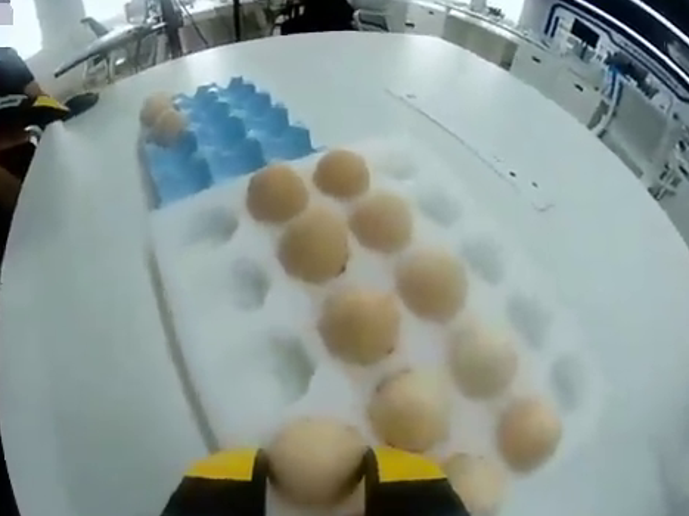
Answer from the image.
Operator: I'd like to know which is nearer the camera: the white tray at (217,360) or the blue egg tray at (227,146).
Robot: The white tray
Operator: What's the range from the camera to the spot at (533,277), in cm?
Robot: About 20.4 centimeters
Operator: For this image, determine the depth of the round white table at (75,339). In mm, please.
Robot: About 161 millimeters
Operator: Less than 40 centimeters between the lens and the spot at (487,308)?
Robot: Yes
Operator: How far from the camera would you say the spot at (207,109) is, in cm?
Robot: About 29.6 centimeters
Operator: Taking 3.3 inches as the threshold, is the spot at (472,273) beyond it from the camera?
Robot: Yes
